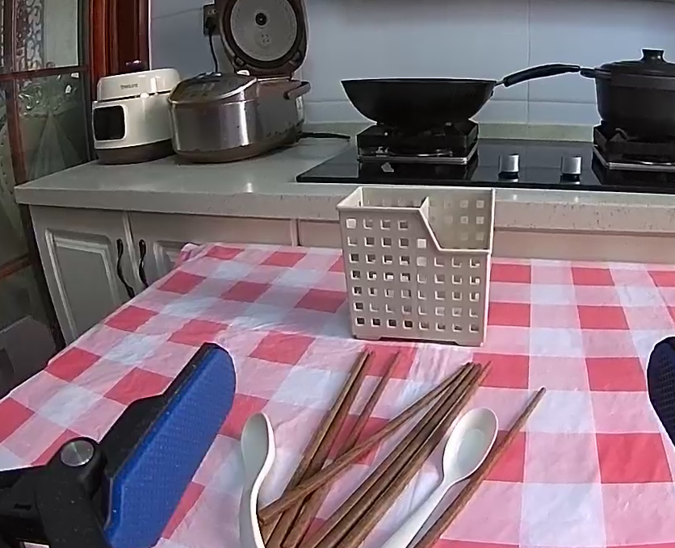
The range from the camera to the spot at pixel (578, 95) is 106.6 cm.
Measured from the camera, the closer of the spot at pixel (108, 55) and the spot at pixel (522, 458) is the spot at pixel (522, 458).
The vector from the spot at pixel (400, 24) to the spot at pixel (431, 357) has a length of 97.7 cm.
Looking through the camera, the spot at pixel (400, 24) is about 115.2 cm away.
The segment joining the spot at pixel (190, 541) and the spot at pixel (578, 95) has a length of 120.4 cm.
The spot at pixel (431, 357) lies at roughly 49.0 cm from the camera.
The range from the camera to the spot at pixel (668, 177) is 70.2 cm.
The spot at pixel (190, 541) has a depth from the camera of 30.4 cm.
